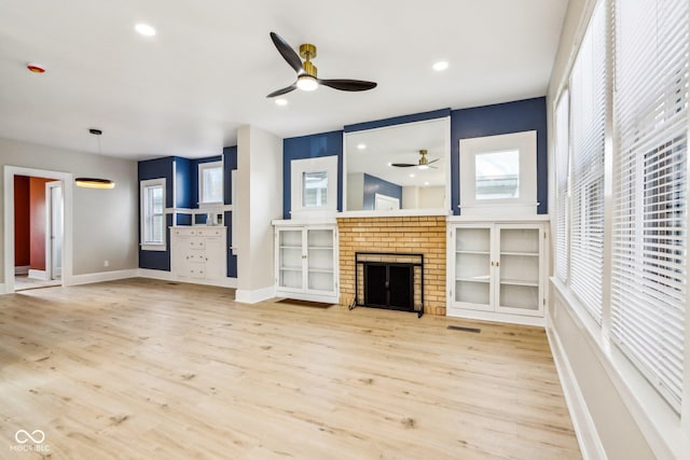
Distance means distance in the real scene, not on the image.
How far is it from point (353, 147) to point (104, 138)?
14.9ft

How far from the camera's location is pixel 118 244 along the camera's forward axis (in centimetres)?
768

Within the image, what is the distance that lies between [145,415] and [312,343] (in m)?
1.61

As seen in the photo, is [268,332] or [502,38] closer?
[502,38]

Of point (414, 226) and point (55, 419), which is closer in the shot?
point (55, 419)

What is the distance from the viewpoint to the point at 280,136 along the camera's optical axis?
5.77m

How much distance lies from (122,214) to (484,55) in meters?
8.12

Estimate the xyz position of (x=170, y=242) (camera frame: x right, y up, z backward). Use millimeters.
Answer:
(-3933, -292, -7461)

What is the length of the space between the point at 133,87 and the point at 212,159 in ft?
12.2

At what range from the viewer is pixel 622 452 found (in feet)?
3.87

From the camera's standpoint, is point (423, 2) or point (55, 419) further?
point (423, 2)

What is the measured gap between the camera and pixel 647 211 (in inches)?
45.5

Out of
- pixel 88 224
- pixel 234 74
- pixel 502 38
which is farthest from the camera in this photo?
pixel 88 224

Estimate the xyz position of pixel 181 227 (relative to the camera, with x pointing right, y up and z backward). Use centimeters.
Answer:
(-358, 5, -724)

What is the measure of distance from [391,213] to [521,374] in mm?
2573

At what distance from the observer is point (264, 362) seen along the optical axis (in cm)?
290

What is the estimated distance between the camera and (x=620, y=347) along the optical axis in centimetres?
132

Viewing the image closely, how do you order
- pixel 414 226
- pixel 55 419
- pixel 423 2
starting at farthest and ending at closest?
1. pixel 414 226
2. pixel 423 2
3. pixel 55 419

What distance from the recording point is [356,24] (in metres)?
2.65

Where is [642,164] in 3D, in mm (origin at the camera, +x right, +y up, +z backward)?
(1070, 237, -1190)

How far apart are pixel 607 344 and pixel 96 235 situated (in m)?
8.82

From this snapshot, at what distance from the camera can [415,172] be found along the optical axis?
4680 millimetres

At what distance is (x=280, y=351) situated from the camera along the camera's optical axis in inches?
124
